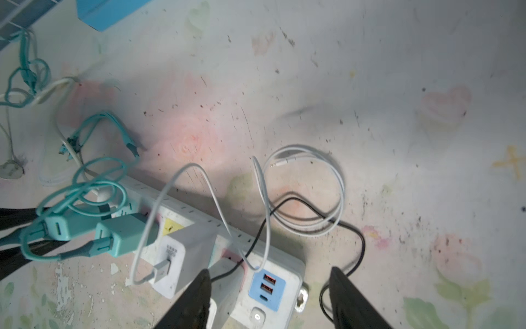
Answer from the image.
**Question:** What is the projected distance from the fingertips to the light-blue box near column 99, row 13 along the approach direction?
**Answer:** 11.0 in

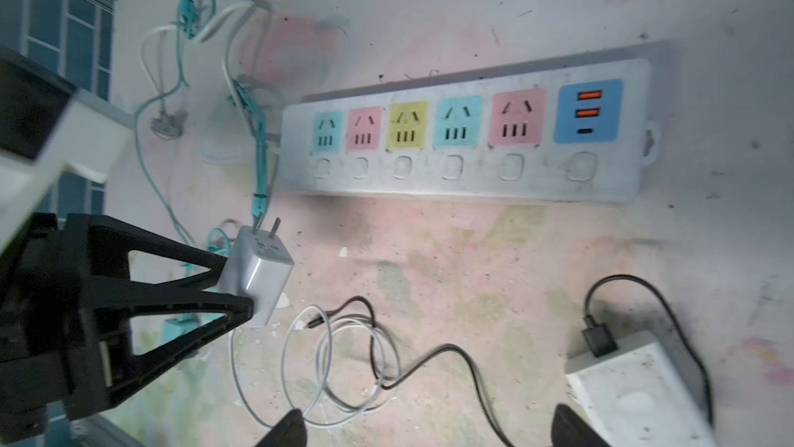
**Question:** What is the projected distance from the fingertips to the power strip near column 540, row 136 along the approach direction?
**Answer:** 5.5 in

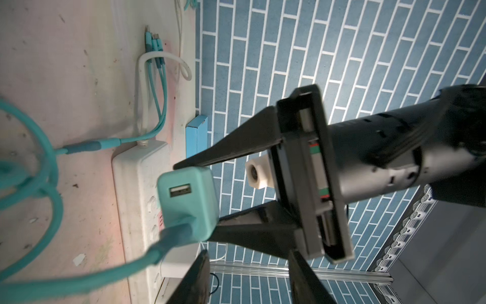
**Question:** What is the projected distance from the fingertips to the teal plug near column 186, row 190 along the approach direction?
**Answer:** 0.6 in

